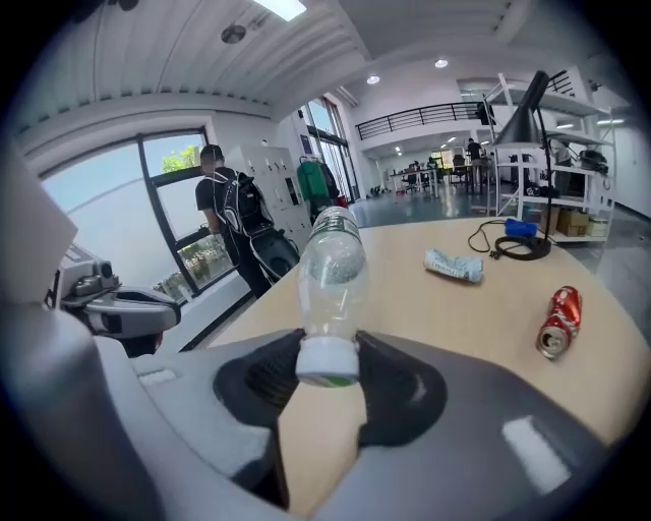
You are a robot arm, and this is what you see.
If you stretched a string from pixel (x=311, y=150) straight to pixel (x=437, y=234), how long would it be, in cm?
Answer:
356.3 centimetres or so.
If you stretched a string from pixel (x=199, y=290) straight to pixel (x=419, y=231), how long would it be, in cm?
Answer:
238.1 centimetres or so.
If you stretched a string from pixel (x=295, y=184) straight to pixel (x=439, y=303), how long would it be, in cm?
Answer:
229.1 centimetres or so.
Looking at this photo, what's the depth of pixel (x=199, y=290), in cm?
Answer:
It's 162.9 centimetres away.
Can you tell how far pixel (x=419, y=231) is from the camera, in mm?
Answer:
Approximately 590 millimetres.
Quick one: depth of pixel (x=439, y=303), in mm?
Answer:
Roughly 261 millimetres.
